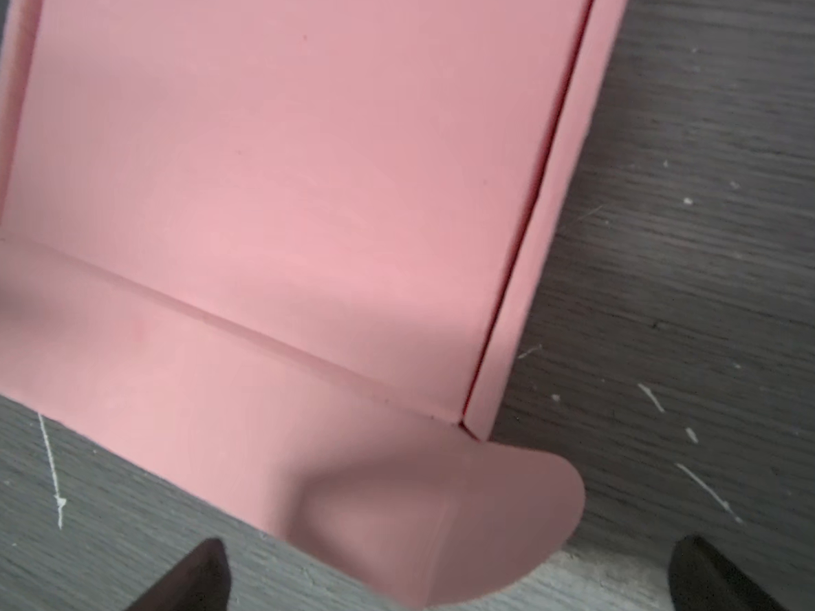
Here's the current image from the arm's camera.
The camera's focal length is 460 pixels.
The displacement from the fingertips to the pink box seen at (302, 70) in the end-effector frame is 3.3 cm left, 8.3 cm up and 5.6 cm forward.
